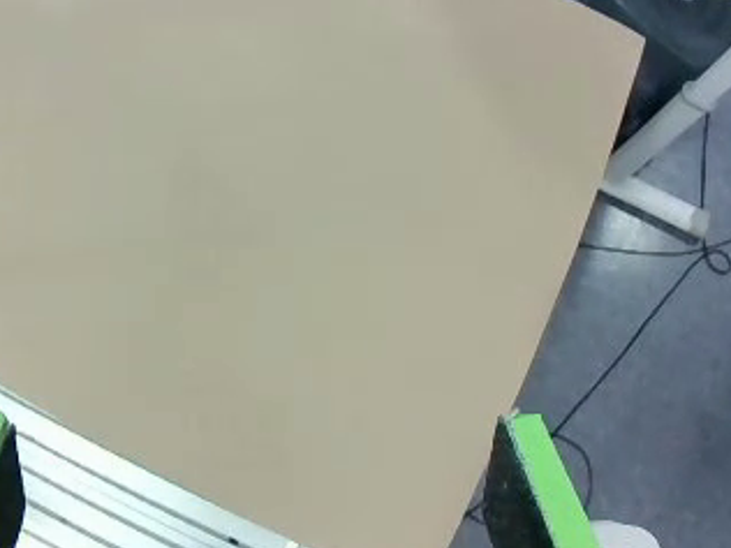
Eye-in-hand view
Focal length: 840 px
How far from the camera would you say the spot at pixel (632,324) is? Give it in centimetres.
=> 171.4cm
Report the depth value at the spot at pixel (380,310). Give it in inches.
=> 29.3in
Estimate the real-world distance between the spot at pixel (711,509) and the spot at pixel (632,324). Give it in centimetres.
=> 44.0cm
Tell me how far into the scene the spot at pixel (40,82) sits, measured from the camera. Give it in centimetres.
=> 75.0cm
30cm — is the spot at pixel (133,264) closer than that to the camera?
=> no
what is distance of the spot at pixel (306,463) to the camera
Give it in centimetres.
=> 71.0cm
